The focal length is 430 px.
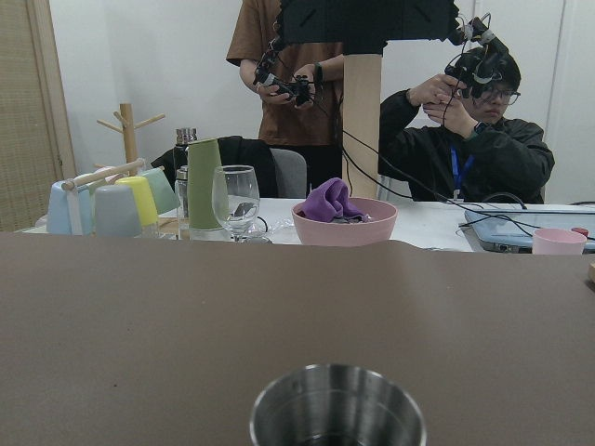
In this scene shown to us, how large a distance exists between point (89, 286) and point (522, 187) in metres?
1.153

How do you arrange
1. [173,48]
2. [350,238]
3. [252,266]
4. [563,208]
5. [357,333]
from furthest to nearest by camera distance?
[173,48] > [563,208] > [350,238] > [252,266] > [357,333]

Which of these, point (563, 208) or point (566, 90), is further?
point (566, 90)

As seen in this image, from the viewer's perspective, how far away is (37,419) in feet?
0.934

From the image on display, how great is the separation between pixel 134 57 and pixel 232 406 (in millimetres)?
2570

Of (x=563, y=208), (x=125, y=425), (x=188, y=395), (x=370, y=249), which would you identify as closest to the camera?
(x=125, y=425)

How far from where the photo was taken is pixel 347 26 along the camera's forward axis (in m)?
1.062

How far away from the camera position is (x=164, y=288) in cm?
47.4

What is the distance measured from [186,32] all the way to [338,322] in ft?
7.819

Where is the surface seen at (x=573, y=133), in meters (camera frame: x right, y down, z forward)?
(1.449, -0.486, 2.270)

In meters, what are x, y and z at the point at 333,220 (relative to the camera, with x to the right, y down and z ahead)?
(0.065, -0.009, 0.800)

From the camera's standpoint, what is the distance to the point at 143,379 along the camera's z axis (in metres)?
0.324

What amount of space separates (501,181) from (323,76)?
67.0 centimetres

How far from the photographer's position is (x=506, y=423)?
0.276 m

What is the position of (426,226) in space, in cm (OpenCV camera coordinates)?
(30.4, 0.2, 102.6)

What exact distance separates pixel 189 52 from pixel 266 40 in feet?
3.390

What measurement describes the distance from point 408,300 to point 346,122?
0.771m

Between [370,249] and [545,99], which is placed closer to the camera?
[370,249]

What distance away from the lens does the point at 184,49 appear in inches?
94.77

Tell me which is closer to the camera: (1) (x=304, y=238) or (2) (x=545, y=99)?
(1) (x=304, y=238)

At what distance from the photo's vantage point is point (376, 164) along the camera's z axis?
1146 mm

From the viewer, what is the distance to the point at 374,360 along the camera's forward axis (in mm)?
343

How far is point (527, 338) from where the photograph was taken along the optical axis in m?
0.370
